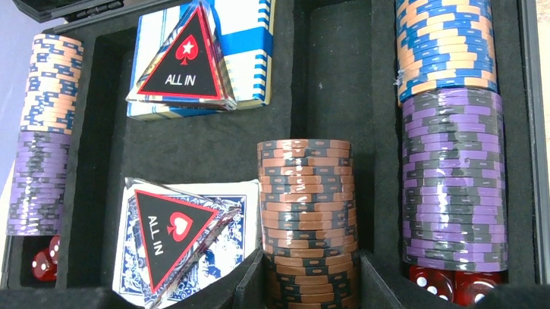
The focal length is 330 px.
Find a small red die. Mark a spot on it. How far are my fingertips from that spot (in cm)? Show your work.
Where the fingertips would meet: at (313, 254), depth ≈ 14.6 cm
Small red die: at (44, 269), depth ≈ 22.4 cm
Ahead = object depth − fingertip depth = 22.4 − 14.6 = 7.8 cm
Right of the fingertips ≈ -18.7 cm
Down from the fingertips ≈ 3.0 cm
Straight-line distance = √(ahead² + right² + down²) = √(7.8² + (-18.7)² + 3.0²) = 20.5 cm
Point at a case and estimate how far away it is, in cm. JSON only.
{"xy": [334, 32], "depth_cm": 18.6}
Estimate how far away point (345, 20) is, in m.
0.184
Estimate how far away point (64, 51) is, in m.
0.224
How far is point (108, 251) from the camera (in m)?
0.225
